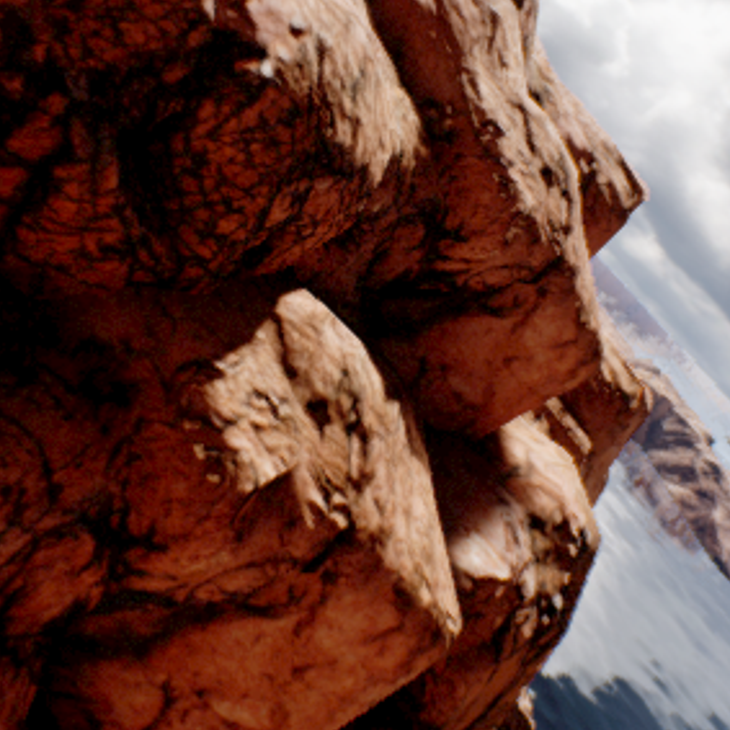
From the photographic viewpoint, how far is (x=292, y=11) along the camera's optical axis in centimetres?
1895

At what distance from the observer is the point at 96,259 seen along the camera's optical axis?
61.5 feet

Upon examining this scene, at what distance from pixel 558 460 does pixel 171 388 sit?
27.9 m

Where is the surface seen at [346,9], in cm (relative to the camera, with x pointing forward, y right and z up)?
(2176, -51, 999)

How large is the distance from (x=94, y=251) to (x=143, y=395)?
150 inches

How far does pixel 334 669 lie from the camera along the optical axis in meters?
27.4

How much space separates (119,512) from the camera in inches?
802

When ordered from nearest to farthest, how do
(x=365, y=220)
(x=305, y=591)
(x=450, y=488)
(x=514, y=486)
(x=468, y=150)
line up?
1. (x=305, y=591)
2. (x=365, y=220)
3. (x=468, y=150)
4. (x=450, y=488)
5. (x=514, y=486)

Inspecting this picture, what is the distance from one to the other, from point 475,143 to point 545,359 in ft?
39.1

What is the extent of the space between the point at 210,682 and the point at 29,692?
5741mm

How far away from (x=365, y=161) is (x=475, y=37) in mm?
11516

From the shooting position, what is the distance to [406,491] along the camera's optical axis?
2800 cm

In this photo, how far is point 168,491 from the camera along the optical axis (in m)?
20.1

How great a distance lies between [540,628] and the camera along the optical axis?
3827 cm

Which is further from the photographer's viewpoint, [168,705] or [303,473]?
[168,705]

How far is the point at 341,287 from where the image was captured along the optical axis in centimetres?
2819

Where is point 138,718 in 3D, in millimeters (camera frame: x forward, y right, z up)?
(26459, -6834, -10220)

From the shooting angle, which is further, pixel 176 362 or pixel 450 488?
pixel 450 488

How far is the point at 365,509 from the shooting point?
83.0 feet

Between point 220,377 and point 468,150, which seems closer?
point 220,377

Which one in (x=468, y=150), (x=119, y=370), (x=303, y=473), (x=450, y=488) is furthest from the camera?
(x=450, y=488)

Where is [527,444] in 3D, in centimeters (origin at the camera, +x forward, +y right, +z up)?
(4315, 806, -364)

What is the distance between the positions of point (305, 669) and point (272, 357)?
32.9ft
